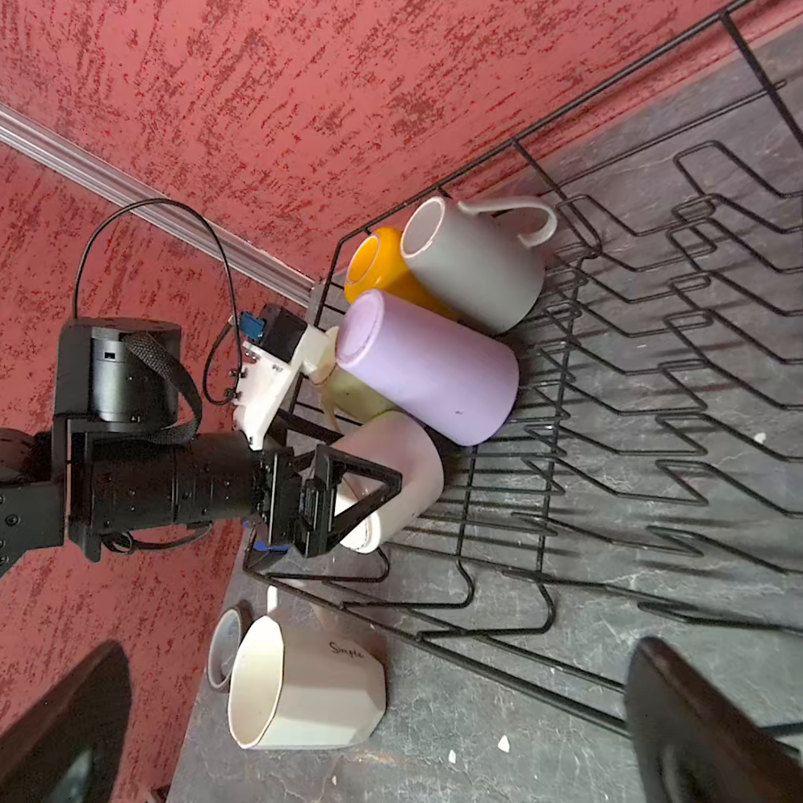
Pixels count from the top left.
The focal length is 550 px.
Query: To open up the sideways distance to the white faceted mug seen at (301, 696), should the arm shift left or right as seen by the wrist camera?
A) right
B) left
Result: A)
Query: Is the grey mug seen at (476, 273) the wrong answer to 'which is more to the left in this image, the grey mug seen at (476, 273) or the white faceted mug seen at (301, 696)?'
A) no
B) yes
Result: B)
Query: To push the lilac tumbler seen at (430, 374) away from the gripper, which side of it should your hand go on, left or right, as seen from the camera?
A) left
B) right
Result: A)
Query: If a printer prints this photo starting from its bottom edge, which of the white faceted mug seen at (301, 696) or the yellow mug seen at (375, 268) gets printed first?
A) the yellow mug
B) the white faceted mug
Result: B)
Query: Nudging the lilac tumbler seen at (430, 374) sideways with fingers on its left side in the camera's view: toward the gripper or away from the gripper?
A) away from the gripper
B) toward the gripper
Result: A)
